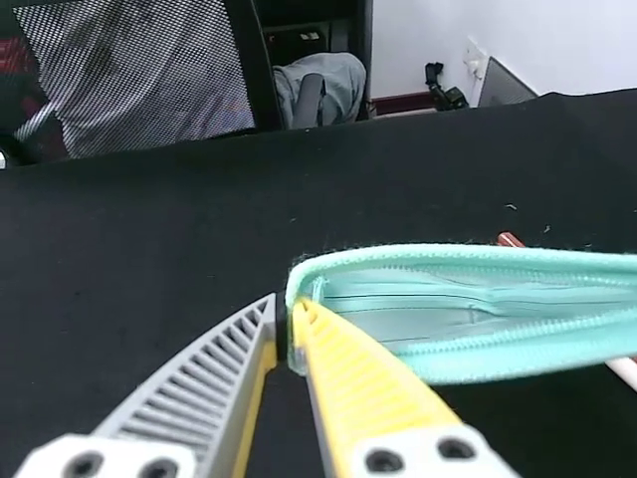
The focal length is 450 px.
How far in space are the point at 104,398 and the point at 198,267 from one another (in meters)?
0.12

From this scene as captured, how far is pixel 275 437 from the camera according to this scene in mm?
263

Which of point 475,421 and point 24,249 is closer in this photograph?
point 475,421

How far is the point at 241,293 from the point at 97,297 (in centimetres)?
11.6

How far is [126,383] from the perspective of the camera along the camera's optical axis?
0.986ft

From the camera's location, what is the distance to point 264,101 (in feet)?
2.03

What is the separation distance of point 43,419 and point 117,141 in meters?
0.45

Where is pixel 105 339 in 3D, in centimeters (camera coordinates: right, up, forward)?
(-14.6, -7.6, 32.8)

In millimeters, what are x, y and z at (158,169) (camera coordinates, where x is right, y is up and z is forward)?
(-156, 67, 474)

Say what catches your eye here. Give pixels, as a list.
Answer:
- pouch [468,310]

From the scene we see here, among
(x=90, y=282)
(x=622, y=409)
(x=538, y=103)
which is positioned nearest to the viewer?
(x=622, y=409)

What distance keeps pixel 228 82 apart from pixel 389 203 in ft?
1.01

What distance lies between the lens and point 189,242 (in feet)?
1.29

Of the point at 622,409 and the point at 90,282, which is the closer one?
the point at 622,409

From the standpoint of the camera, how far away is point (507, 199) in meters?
0.40

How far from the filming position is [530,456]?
0.25m

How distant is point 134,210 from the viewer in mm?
430

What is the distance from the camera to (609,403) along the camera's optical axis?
26.8 centimetres
